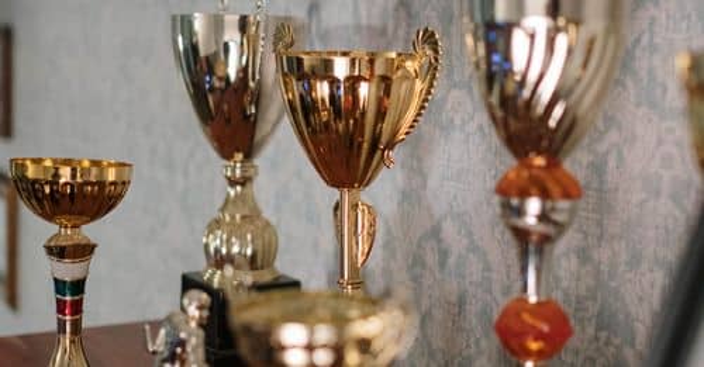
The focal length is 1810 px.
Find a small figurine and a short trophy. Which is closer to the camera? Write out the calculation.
Small figurine: at (182, 333), depth ≈ 141.1 cm
Short trophy: at (237, 138), depth ≈ 186.9 cm
Comparison: 141.1 < 186.9
Closer: small figurine
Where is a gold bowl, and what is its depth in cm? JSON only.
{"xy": [317, 329], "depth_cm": 127.3}
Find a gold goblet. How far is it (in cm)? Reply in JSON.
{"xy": [354, 123], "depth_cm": 161.9}
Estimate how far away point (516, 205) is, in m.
1.319
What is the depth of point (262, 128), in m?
1.880
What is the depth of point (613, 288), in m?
1.608
